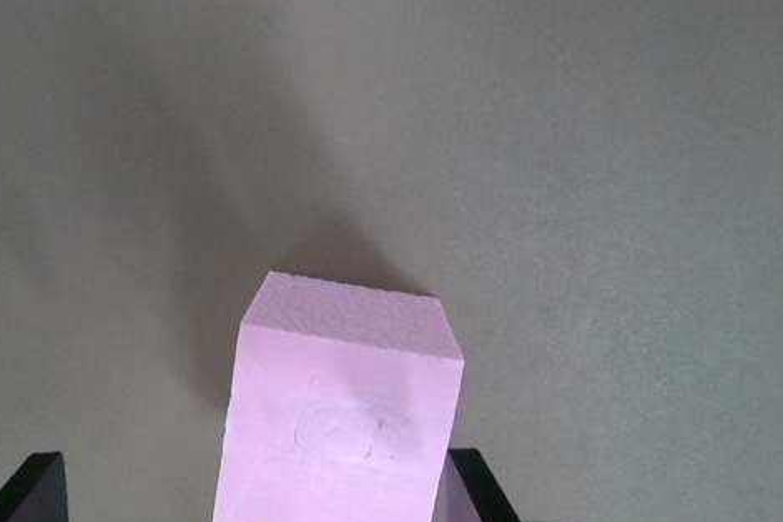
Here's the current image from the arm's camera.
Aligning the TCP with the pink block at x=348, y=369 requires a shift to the right.
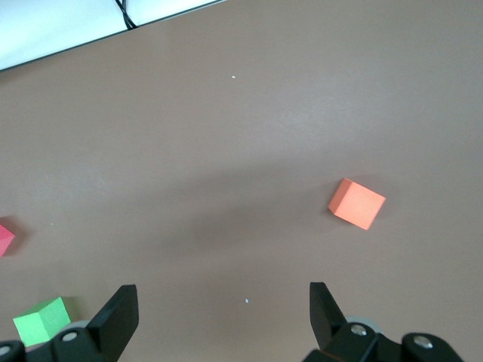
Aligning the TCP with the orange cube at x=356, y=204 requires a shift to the right.
